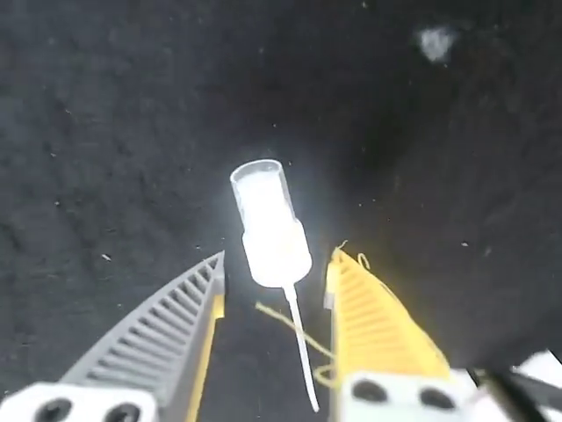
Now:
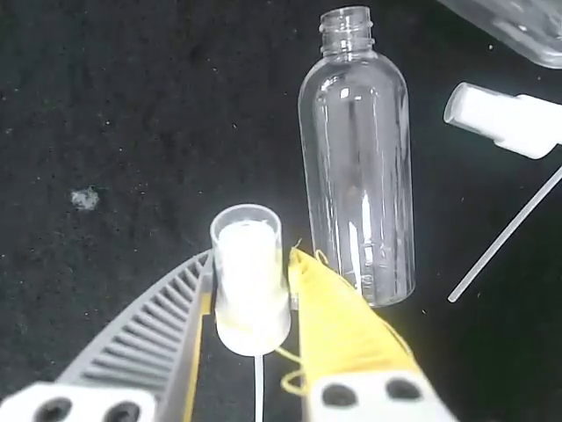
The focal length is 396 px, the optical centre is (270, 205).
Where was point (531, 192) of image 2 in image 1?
out of view
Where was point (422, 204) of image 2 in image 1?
out of view
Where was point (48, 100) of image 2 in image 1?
out of view
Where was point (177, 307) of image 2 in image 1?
on the gripper
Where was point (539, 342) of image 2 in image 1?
out of view
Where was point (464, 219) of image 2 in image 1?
out of view
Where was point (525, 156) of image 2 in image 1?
out of view
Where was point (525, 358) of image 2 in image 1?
out of view
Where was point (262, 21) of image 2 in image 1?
out of view
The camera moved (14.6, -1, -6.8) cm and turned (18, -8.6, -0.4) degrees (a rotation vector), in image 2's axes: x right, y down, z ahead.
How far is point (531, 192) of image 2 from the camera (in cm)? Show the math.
Match in image 1: out of view, so can't triangulate
Depth by eye ~ 19.1 cm
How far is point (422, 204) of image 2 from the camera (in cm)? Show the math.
Match in image 1: out of view, so can't triangulate
Depth by eye ~ 19.3 cm
